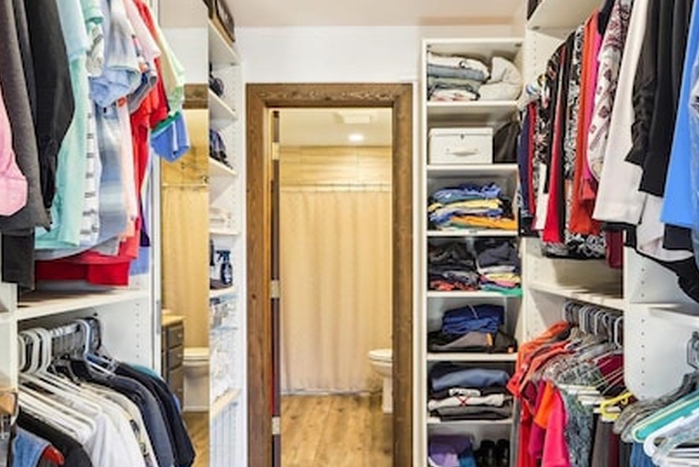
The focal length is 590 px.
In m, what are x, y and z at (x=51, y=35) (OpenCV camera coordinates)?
(-0.50, -0.33, 1.03)

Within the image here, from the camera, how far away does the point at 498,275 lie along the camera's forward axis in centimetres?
269

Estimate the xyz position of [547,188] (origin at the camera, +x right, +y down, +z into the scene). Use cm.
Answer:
(62, -14, 184)

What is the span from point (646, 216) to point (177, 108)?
1212 mm

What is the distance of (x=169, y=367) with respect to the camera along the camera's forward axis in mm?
2130

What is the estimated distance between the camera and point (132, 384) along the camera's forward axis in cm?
160

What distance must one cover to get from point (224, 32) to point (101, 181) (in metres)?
1.63

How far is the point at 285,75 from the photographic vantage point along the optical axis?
9.89 feet

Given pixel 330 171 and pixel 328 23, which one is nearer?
pixel 328 23

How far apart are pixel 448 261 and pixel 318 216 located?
7.66ft

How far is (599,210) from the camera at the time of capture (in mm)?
1208

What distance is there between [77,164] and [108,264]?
1.52 ft

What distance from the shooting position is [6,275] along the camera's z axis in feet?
3.69

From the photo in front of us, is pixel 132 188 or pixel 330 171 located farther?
pixel 330 171

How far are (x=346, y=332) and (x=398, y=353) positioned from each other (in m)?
2.08

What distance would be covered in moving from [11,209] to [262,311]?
83.7 inches

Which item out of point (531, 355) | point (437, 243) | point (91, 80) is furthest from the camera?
point (437, 243)

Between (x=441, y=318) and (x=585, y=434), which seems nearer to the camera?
(x=585, y=434)

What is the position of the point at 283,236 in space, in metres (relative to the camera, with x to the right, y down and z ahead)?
(-0.55, 0.03, 4.98)

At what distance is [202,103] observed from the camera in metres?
2.43

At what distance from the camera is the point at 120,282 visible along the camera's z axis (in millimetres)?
1587

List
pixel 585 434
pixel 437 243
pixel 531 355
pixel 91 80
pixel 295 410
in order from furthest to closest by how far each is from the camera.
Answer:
pixel 295 410, pixel 437 243, pixel 531 355, pixel 585 434, pixel 91 80

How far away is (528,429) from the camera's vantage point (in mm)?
2090
